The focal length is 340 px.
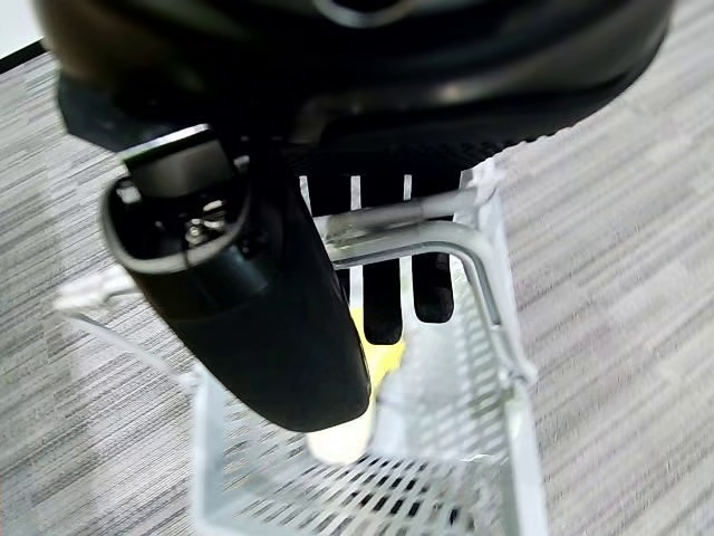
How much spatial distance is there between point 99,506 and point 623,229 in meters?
1.082

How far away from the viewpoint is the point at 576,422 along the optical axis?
52.1cm

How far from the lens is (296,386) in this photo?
0.231 ft

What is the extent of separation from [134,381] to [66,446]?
152 millimetres

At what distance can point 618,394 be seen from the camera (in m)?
0.532

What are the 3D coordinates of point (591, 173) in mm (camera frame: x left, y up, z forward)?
(-526, 235, 751)

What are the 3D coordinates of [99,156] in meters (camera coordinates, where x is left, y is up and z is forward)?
(0.795, 0.379, 1.047)

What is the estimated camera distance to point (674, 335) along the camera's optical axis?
0.562m

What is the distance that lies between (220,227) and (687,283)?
828 mm

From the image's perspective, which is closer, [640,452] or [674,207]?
[640,452]

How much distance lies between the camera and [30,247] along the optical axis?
0.885 meters

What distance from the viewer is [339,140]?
5.6cm

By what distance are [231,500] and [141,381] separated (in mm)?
503

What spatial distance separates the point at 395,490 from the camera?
28.9 centimetres

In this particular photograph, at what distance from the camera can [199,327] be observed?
0.183 ft

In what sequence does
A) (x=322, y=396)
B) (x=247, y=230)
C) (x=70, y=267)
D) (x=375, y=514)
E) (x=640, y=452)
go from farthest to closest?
(x=70, y=267), (x=640, y=452), (x=375, y=514), (x=322, y=396), (x=247, y=230)

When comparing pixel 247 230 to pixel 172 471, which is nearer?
pixel 247 230

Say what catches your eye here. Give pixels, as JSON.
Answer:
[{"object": "basket handle", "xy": [430, 237]}]
